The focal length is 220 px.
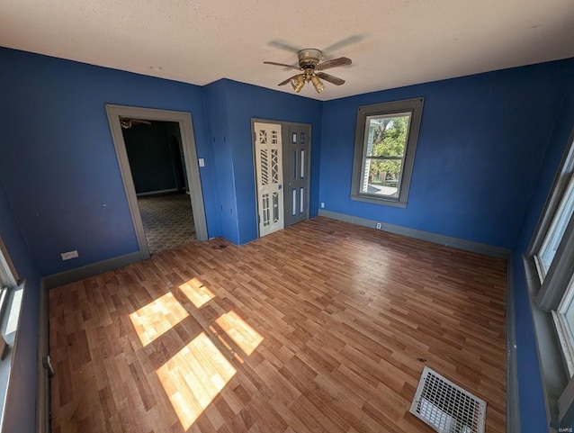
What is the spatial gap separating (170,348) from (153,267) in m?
1.57

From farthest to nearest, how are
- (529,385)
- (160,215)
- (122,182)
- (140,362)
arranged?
(160,215), (122,182), (140,362), (529,385)

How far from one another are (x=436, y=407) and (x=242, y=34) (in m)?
3.06

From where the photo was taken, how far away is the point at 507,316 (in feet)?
6.91

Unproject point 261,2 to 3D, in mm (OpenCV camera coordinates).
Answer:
(-165, -1377, 1411)

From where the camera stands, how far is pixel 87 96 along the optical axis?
248 centimetres

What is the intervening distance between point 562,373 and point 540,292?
677 mm

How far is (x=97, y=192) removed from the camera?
9.00 ft

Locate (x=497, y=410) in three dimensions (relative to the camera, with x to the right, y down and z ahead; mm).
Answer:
(1338, 1232, 1386)

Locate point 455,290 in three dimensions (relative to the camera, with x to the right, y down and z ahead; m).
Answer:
(1.96, 0.86, 2.54)

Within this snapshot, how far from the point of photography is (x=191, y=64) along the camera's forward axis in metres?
2.47

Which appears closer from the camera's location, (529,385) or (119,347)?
(529,385)

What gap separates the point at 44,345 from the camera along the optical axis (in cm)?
178

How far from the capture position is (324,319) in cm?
215

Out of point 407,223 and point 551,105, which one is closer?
point 551,105

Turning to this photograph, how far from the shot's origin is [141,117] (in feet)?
9.50

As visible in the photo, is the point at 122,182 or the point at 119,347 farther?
the point at 122,182

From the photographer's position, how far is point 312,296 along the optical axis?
8.12 feet

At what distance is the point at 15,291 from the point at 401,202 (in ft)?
15.9

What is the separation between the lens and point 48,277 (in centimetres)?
257

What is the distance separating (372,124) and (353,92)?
2.23 ft

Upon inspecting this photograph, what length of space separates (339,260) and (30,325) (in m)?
3.14

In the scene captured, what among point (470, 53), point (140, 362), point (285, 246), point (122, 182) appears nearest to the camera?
point (140, 362)
